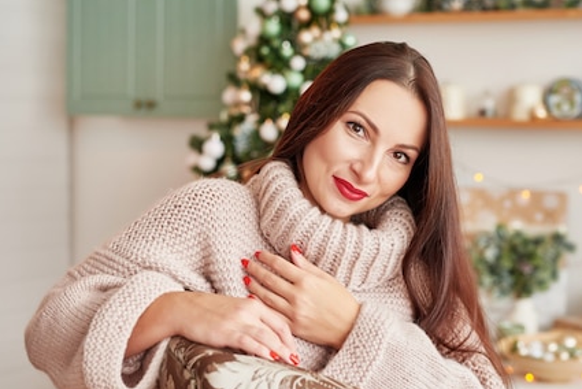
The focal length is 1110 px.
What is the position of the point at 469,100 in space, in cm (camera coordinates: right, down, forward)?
(63, -33, 394)

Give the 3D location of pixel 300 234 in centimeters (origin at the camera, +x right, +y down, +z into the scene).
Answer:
(2, 7, 193)

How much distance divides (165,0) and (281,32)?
0.66 m

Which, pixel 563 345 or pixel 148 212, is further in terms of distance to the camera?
pixel 563 345

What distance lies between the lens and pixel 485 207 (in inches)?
152

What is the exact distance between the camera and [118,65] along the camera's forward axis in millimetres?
4280

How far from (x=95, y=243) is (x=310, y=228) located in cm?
290

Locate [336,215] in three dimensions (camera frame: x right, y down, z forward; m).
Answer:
(0.08, 0.04, 1.97)

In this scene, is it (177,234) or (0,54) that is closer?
(177,234)

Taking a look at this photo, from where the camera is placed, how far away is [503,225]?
3707 millimetres

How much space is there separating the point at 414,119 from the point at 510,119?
6.16 ft

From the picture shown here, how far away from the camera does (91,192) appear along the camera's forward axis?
4693mm

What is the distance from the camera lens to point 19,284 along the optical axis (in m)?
4.48

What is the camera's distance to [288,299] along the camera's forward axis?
1863mm

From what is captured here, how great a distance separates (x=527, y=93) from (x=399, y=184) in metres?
1.88

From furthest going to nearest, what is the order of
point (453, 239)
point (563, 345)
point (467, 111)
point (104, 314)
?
point (467, 111) > point (563, 345) > point (453, 239) > point (104, 314)

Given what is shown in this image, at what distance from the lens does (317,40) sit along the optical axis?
12.0 ft

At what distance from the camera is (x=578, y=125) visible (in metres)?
3.59

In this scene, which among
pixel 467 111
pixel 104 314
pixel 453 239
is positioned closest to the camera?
pixel 104 314

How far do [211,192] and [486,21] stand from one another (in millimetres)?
2161

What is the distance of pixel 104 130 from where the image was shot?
4655 millimetres

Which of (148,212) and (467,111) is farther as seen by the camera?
(467,111)

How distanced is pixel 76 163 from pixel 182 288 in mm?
2982
